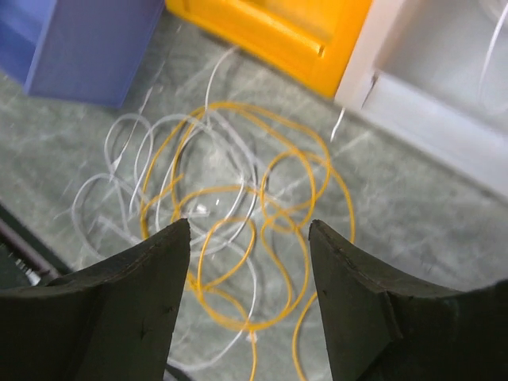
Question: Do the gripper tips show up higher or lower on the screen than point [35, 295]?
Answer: higher

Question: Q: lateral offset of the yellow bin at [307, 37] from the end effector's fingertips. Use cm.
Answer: right: 2.9

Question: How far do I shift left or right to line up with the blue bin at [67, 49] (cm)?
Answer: left: 11.0

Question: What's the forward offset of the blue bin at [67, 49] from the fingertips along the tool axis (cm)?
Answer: 9.9

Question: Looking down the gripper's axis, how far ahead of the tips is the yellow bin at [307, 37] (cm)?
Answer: 7.7

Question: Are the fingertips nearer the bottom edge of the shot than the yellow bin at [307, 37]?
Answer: yes

